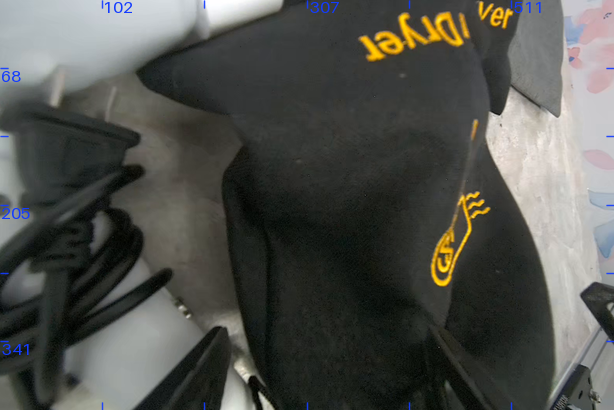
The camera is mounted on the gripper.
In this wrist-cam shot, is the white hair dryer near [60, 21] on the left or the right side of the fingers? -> left
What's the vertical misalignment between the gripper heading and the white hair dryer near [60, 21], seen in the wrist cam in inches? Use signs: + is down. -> -4
